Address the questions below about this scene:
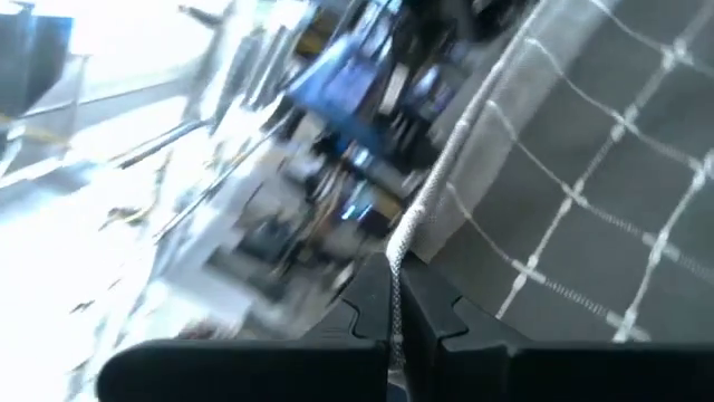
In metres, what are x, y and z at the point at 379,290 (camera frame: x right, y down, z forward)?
(0.004, 0.018, 0.077)

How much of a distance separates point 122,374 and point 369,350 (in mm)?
26

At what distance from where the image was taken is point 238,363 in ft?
0.12

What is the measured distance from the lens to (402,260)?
9.6 cm

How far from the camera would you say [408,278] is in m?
0.09

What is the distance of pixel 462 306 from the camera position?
2.76 inches

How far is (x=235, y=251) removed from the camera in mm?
3978

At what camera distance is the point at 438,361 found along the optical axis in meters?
0.06

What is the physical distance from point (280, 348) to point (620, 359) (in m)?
0.03

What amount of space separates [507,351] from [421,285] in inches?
1.66

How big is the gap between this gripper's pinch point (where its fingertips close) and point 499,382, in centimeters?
6.9

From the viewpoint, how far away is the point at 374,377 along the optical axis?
0.04 metres

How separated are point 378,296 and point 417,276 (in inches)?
0.60

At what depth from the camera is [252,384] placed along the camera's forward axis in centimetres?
3.7

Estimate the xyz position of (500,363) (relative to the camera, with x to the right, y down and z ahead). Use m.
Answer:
(0.016, 0.018, 0.041)

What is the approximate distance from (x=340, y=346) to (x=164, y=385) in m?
0.02

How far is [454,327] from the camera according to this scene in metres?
0.06

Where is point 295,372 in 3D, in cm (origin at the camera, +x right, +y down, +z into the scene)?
(-0.7, 1.7, 3.6)
